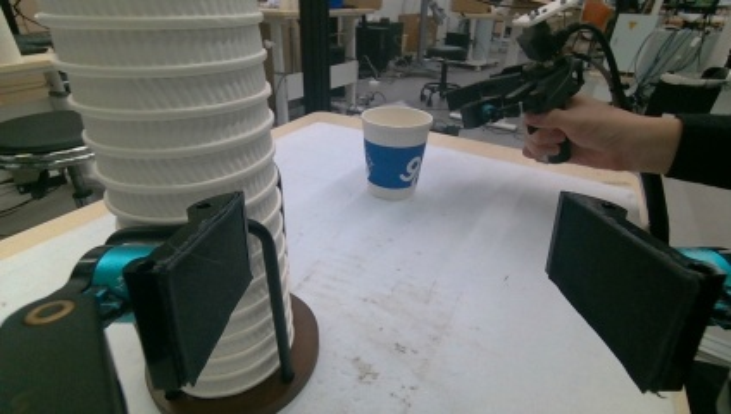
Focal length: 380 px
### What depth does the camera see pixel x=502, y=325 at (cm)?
around 27.9cm

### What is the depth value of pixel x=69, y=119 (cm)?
around 100.8cm

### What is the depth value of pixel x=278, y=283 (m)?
around 0.186m

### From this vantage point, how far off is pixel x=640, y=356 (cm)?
around 7.0cm

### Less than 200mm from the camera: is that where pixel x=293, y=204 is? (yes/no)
no

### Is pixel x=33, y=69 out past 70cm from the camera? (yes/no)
yes

